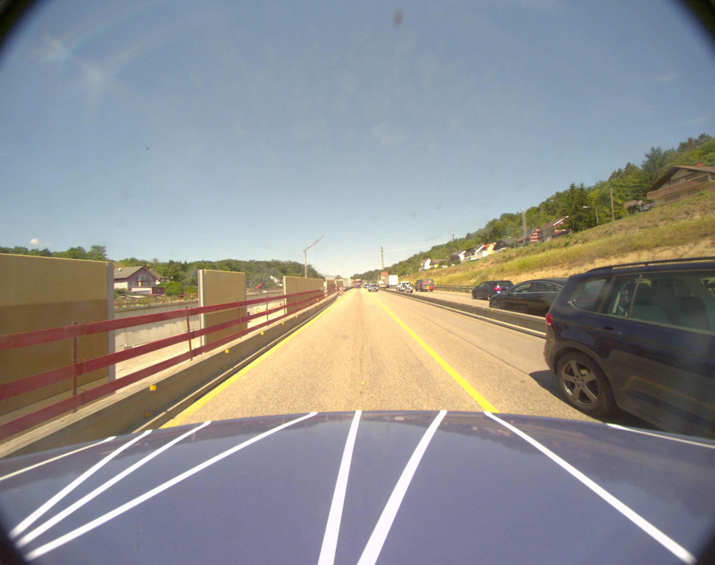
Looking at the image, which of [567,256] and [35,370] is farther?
[567,256]

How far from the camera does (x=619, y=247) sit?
2000 centimetres

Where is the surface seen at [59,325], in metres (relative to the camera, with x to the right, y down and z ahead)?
(-8.34, 1.11, 7.00)

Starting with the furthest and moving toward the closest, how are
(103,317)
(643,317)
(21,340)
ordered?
(103,317)
(21,340)
(643,317)

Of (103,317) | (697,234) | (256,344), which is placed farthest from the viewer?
(697,234)

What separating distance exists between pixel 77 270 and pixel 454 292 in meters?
31.9

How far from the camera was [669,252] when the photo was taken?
16.2 meters

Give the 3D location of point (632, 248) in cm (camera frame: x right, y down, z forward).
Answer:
(2067, -279, 1897)

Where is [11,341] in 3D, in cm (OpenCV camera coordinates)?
(-834, 134, 603)

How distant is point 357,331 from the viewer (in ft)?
28.7

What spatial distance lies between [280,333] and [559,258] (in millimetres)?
29319

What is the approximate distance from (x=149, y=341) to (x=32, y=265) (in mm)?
34382

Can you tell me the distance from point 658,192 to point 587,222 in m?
13.0

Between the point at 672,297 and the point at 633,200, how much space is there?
301ft

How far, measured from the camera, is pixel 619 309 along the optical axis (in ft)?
8.14

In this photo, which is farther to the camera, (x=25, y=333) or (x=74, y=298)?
(x=74, y=298)

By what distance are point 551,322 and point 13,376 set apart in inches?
444

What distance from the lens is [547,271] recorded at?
25.0 metres

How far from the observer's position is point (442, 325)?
9208 mm

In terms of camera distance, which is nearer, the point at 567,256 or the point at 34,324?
the point at 34,324

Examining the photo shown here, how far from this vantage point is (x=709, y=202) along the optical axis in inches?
1089

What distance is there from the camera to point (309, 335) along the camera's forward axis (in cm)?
841

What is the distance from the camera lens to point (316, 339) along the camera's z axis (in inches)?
306
